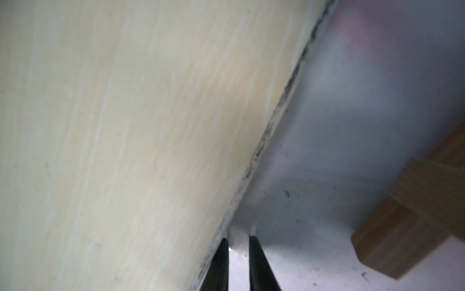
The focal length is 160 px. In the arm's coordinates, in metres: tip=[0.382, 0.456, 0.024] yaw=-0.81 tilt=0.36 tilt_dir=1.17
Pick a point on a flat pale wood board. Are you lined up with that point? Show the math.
Flat pale wood board: at (125, 125)
Going straight down, the gripper lands at: (236, 241)
Error right in the picture ~ -0.048 m
Error up in the picture ~ 0.062 m
Picture right, in the arm's axes = (cos(yaw), sin(yaw)) = (cos(-0.81), sin(-0.81)) = (0.689, -0.724)
Picture up, in the arm's axes = (-sin(yaw), cos(yaw)) = (0.724, 0.689)
Move = error right * picture right + error up * picture up = -0.048 * (0.689, -0.724) + 0.062 * (0.724, 0.689) = (0.012, 0.077) m
Target = tip + move = (0.382, 0.456) + (0.012, 0.077) = (0.394, 0.533) m
Distance to move = sqrt(0.012**2 + 0.077**2) = 0.078 m
Lined up (within 0.02 m)? 0.078 >= 0.02, so no
